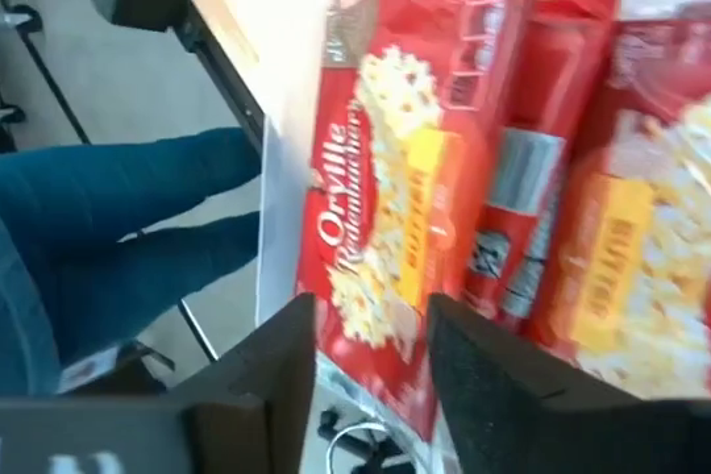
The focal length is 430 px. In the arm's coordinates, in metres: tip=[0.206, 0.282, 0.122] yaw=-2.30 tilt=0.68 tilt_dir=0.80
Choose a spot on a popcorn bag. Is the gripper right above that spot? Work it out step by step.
Popcorn bag: pixel (419, 54)
Where the gripper would land: (475, 239)
Gap right in the image ≈ -0.026 m
Gap up in the image ≈ 0.067 m
Image right, in the arm's axes = (cos(yaw), sin(yaw)) = (cos(-2.30), sin(-2.30)) = (-0.666, -0.746)
Image up, in the arm's axes = (-sin(yaw), cos(yaw)) = (0.746, -0.666)
Move = gap right × image right + gap up × image up = -0.026 × (-0.666, -0.746) + 0.067 × (0.746, -0.666) = (0.067, -0.025) m
Target = tip + move = (0.206, 0.282) + (0.067, -0.025) = (0.273, 0.257) m
Length of the move = √(0.067² + (-0.025)²) = 0.072 m
Lined up (within 0.02 m)? 0.072 ≥ 0.02, so no
